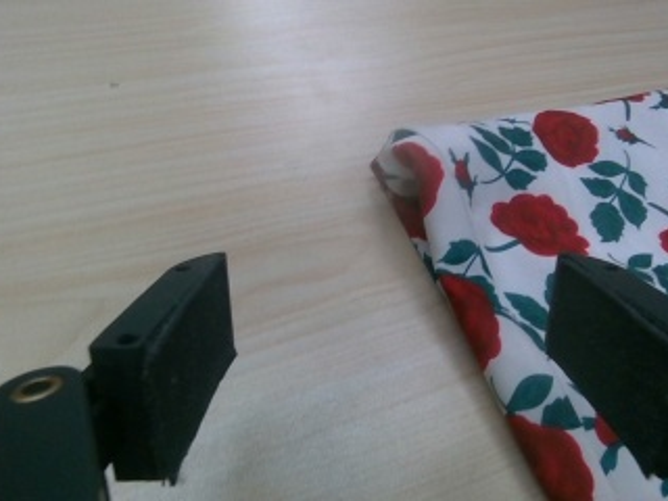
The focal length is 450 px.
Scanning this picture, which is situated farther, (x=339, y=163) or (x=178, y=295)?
(x=339, y=163)

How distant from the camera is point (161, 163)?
0.642 feet

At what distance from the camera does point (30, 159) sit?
0.193 m

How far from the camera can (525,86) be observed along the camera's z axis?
0.249 meters

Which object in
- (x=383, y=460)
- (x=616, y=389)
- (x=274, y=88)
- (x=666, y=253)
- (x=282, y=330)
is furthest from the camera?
(x=274, y=88)

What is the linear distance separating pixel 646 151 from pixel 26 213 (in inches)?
10.39

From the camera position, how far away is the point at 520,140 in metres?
0.184

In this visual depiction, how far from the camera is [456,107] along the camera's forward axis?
233mm

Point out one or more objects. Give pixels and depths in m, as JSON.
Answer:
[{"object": "cloth", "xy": [635, 209], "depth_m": 0.186}]

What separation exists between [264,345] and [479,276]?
75mm

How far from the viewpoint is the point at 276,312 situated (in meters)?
0.156

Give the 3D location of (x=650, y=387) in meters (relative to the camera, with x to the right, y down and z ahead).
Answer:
(0.049, 0.021, 0.068)

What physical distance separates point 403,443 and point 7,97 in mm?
232

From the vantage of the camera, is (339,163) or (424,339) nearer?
(424,339)

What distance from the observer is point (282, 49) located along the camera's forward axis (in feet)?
0.837

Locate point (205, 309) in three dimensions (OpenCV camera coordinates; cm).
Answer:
(-2.4, 1.1, 8.5)

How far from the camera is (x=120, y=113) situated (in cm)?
21.3

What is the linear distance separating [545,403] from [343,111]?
0.521 feet
